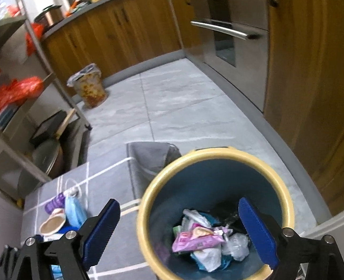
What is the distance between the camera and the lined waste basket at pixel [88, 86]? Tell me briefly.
The camera is 1059 mm from the lined waste basket at pixel [88, 86].
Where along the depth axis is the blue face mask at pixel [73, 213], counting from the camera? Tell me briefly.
Roughly 282 mm from the viewpoint.
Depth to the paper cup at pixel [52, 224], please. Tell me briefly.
269 mm, roughly.
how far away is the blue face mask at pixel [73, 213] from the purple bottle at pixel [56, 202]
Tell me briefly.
About 108 mm apart.
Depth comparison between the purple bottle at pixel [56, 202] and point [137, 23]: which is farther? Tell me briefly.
It would be point [137, 23].
